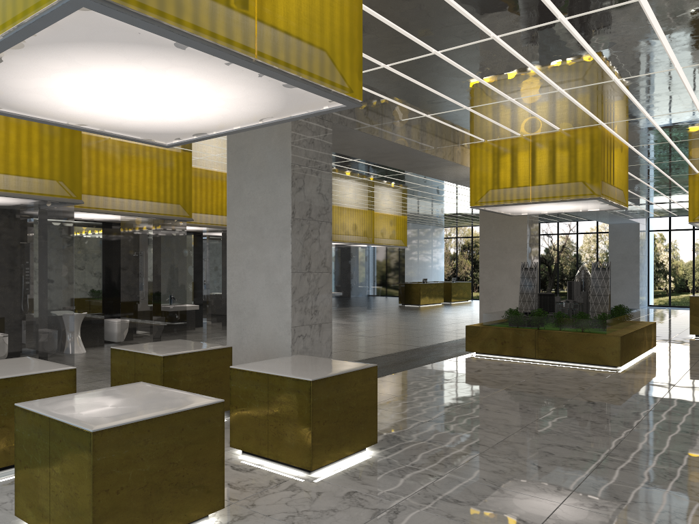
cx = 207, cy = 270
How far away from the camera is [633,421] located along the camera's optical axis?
9.34 m

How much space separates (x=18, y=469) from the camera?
5.43 m

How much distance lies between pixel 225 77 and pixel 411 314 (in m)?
28.7

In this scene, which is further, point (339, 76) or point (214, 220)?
point (214, 220)

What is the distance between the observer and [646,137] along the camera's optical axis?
1524 centimetres

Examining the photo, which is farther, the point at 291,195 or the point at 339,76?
the point at 291,195

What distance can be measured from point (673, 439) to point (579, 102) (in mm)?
7033

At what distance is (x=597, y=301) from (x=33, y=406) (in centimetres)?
1669

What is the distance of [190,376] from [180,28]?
5.80 metres

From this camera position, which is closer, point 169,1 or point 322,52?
point 169,1

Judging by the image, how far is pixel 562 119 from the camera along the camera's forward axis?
1340 cm

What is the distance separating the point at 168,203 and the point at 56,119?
1005 centimetres

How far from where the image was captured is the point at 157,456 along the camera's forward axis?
5054 mm

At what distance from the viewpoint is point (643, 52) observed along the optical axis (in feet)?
30.5

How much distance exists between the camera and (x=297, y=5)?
17.2 feet

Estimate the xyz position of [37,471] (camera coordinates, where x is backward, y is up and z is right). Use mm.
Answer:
(-5174, -1785, -1517)

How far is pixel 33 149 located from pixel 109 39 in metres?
8.22

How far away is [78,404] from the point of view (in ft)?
17.9

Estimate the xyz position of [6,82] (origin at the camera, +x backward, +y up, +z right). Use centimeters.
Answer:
(-541, 175, -186)

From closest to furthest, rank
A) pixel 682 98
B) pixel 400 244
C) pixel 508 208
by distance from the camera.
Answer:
1. pixel 682 98
2. pixel 508 208
3. pixel 400 244

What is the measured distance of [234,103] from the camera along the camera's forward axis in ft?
19.9

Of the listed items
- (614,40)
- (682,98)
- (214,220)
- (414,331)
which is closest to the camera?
(614,40)

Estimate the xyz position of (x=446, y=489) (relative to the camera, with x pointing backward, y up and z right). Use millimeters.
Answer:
(-6417, -2410, 2614)
